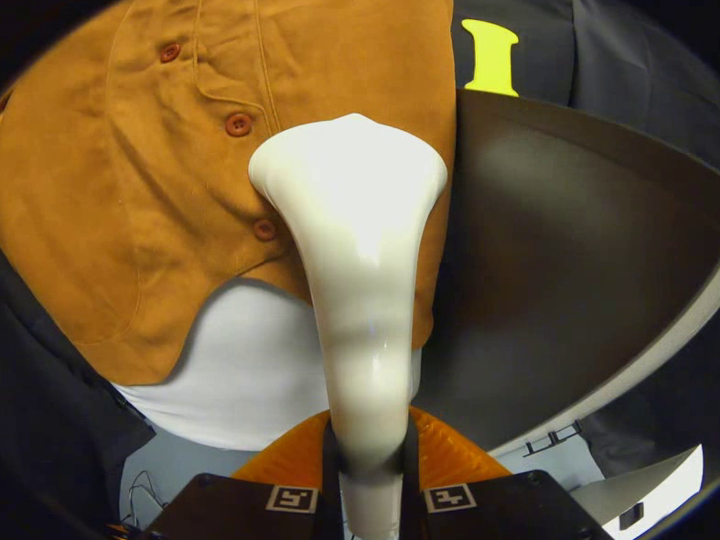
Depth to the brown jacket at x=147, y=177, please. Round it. 14 centimetres
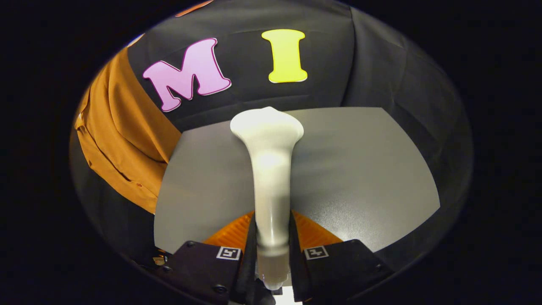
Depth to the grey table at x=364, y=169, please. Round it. 17 centimetres
